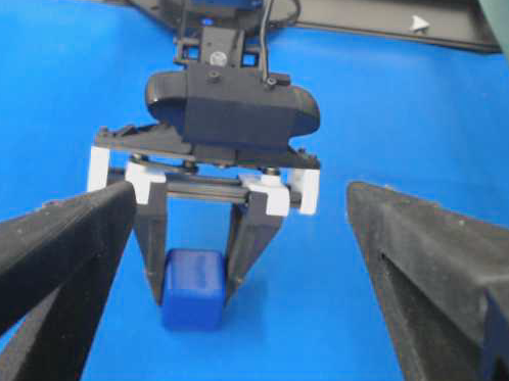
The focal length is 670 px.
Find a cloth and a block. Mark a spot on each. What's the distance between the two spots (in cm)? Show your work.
Cloth: pixel (31, 97), depth ≈ 60.9 cm
Block: pixel (194, 290), depth ≈ 41.8 cm
Difference in the image plane ≈ 21.8 cm
Depth difference = 60.9 - 41.8 = 19.1 cm
Straight-line distance = √(difference in the image plane² + depth difference²) = √(21.8² + 19.1²) = 29.0 cm
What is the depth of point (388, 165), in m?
0.62
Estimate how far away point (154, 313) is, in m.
0.46
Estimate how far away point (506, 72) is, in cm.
79.4
